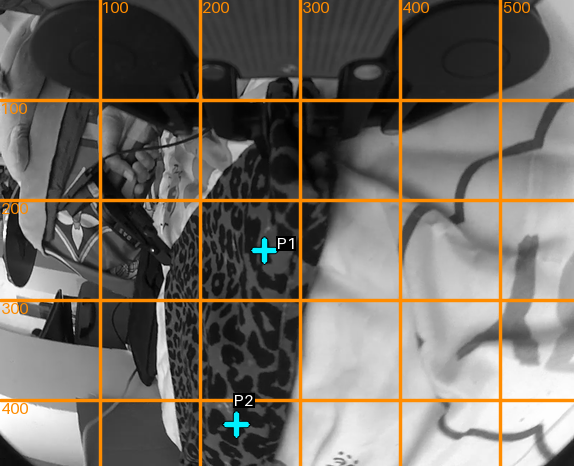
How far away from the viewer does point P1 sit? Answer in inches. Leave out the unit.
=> 5.5
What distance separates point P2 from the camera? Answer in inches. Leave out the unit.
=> 5.2
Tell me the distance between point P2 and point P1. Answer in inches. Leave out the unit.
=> 4.9
